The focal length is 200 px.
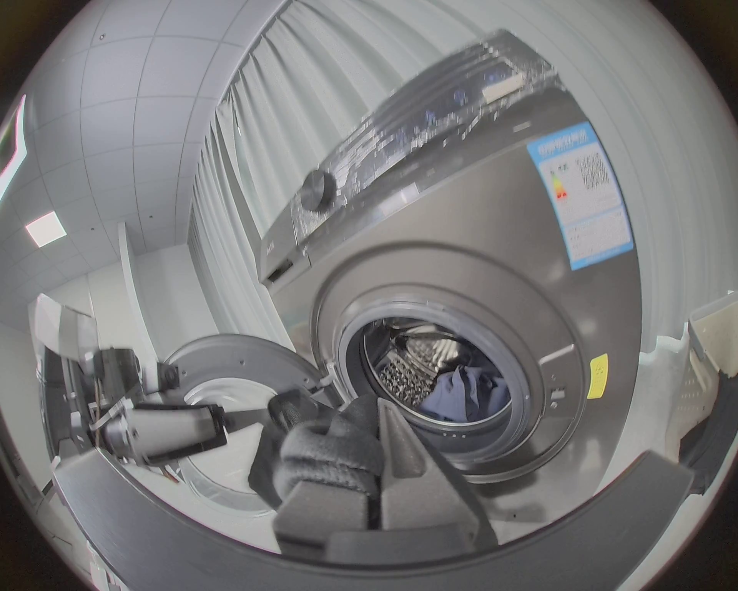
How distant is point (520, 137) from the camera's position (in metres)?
0.114

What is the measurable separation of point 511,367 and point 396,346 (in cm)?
51.1

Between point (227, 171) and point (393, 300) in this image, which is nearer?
point (393, 300)

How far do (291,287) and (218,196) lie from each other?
1.816 m

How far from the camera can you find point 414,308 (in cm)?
23.9

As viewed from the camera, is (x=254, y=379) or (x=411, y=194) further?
(x=254, y=379)

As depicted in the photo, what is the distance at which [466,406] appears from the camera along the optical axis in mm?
363

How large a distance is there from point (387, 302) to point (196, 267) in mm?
4485

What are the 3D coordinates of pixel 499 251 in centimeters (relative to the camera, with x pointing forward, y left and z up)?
(16.3, -12.0, 4.0)

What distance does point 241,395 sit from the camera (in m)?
0.323

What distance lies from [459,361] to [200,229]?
3.103 metres

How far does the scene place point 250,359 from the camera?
340 millimetres

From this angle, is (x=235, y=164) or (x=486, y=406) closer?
(x=486, y=406)

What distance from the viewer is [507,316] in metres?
0.181

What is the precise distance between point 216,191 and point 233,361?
1.889 m

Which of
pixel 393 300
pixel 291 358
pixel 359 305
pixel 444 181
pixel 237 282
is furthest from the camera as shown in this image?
pixel 237 282

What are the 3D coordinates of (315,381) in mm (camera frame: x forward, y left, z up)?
(380, 112, -179)

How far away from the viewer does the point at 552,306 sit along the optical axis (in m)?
0.147

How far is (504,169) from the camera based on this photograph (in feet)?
0.438

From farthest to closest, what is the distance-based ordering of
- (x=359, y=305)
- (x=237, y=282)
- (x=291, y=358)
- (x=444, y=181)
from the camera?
(x=237, y=282)
(x=291, y=358)
(x=359, y=305)
(x=444, y=181)

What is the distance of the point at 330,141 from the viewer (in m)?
0.828

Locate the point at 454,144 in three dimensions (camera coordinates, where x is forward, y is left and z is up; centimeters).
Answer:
(14.6, -7.7, 13.6)

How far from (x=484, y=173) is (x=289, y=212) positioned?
29.7 cm
